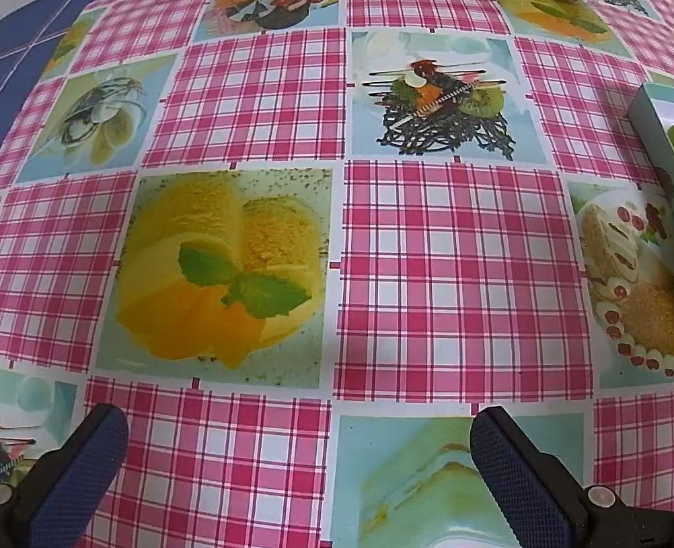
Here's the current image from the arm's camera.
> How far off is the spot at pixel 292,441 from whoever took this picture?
6.3 inches.
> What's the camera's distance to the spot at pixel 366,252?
7.7 inches.
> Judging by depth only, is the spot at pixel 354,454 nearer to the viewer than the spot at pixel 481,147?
Yep.
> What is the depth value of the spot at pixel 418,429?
6.3 inches.
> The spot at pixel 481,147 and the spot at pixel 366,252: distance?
3.7 inches.
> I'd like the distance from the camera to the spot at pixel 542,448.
6.1 inches.
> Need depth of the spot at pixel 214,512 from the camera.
5.8 inches.
